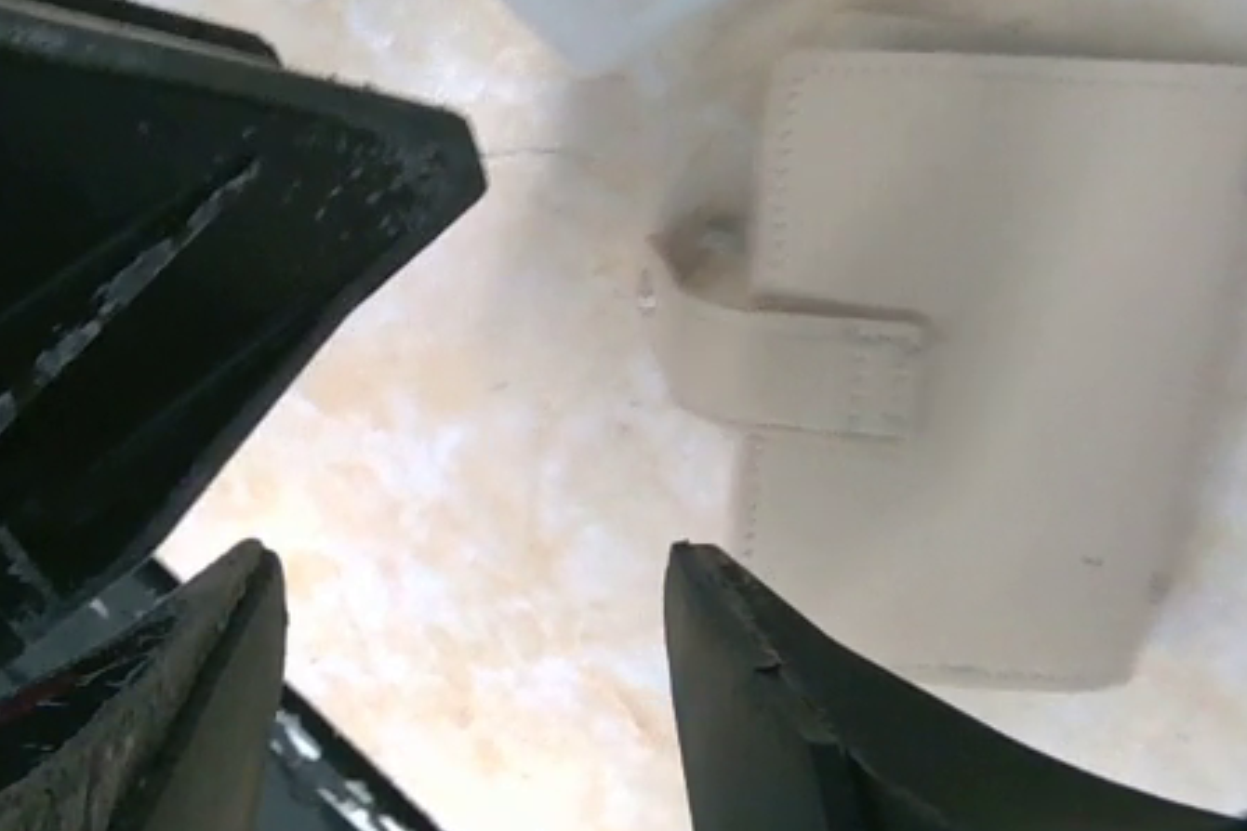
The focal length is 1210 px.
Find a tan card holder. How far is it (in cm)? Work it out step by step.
Position in the image: (949, 333)
Endpoints: (657, 353), (1220, 382)
Apparent size = sqrt((1220 - 657)^2 + (382 - 353)^2) = 564 px
Real size ≈ 9.4 cm
Distance = focal length * real size / apparent size = 1210 * 9.4 / 564 = 20.2 cm
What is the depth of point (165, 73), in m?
0.12
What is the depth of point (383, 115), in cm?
14.6
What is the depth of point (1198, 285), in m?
0.19
